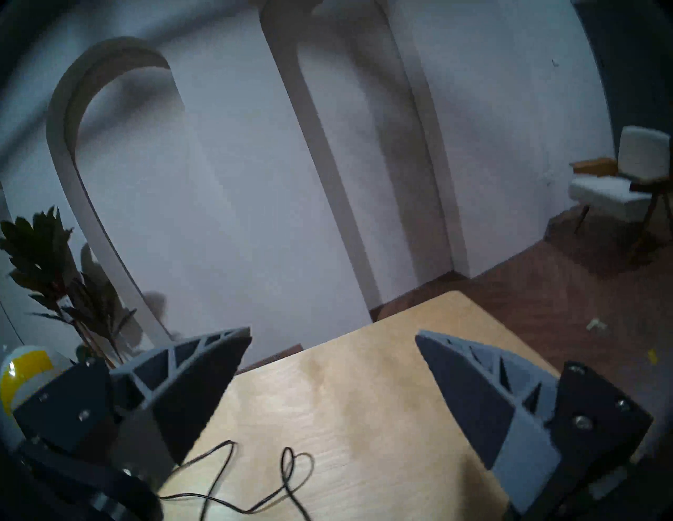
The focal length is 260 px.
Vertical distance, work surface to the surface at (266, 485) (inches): 0
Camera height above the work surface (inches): 14
